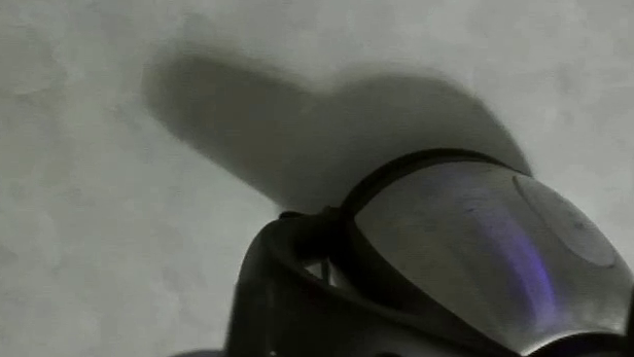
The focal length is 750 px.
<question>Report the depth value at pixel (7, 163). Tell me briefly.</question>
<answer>Looking through the camera, pixel (7, 163) is about 477 millimeters away.</answer>
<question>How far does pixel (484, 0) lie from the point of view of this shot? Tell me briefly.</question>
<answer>From where the picture was taken, pixel (484, 0) is about 483 millimeters away.</answer>
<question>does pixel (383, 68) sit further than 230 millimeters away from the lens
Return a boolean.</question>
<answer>true</answer>
